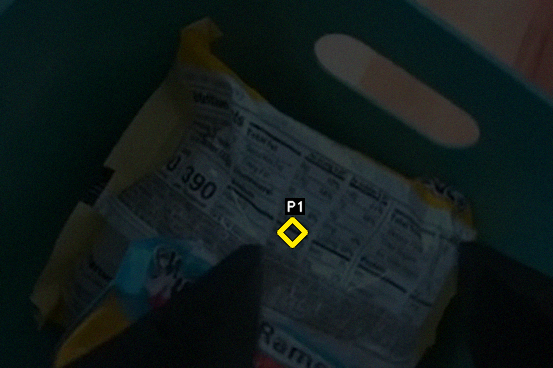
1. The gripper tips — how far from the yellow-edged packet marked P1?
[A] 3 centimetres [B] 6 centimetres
B
